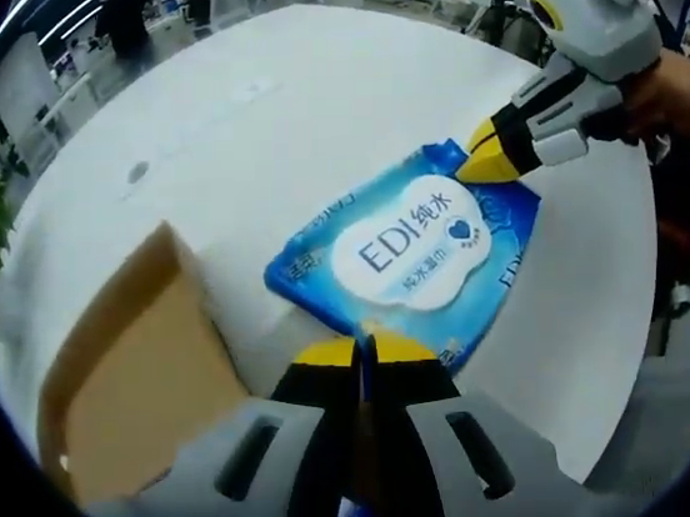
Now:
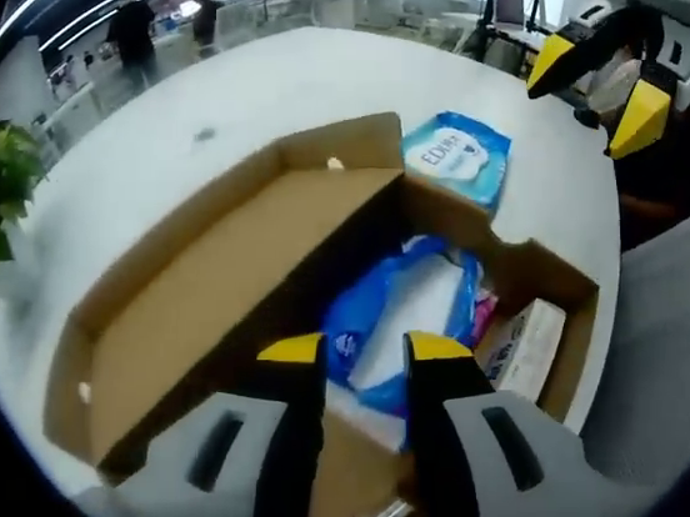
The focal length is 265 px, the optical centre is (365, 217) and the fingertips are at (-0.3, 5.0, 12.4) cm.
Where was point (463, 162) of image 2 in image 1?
[438, 267]
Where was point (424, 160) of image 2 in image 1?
[364, 260]
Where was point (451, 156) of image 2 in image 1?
[420, 250]
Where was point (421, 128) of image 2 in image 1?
[387, 175]
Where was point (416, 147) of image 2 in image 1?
[361, 225]
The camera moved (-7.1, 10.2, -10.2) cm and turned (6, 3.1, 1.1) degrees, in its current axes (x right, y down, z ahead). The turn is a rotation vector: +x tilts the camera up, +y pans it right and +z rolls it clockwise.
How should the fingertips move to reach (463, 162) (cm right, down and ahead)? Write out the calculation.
In image 1: (438, 267)
Lens distortion: small
With the camera's turn undone = (438, 267) rotated by (-6, -3.1, -1.1) degrees = (426, 294)
Disparity in y = 294 - 162 = 132 px
Pixels from centre = 294 - 217 = 77 px
Depth = (focal length · move down - pixels from centre · move ahead) / disparity = (265 · 10.2 - 77 · (-10.2)) / 132 = (2703 - (-785.4)) / 132 = 3488.4 / 132 = 26.4 cm
Right of the camera ≈ 10.3 cm
Down from the camera ≈ -5.8 cm
From the fingertips = (right, down, depth) - fingertips = (10.3, -5.8, 26.4) - (-0.3, 5.0, 12.4) = (10.6, -10.8, 14.0) cm
Would closing now pinch that exact spot? no
